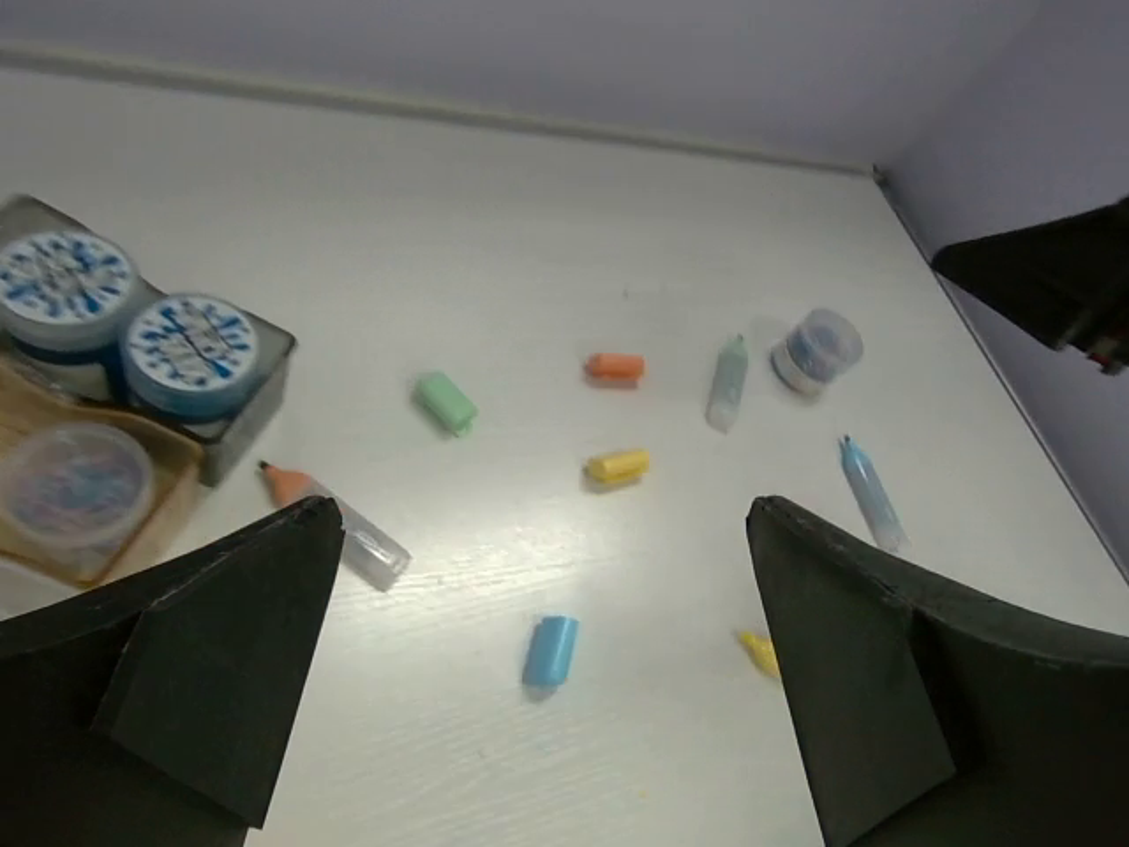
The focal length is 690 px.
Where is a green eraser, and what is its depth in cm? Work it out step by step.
Position in the image: (436, 392)
Edges: (421, 377), (470, 426)
Size in the image = sqrt((470 - 421)^2 + (426 - 377)^2) = 69 px
Physical size ≈ 4.5 cm
Depth = focal length * physical size / size in the image = 690 * 4.5 / 69 = 45.0 cm
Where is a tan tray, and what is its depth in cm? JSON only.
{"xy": [32, 406], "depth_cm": 34.5}
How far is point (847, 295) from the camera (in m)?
0.726
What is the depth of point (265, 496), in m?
0.394
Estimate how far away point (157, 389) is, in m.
0.331
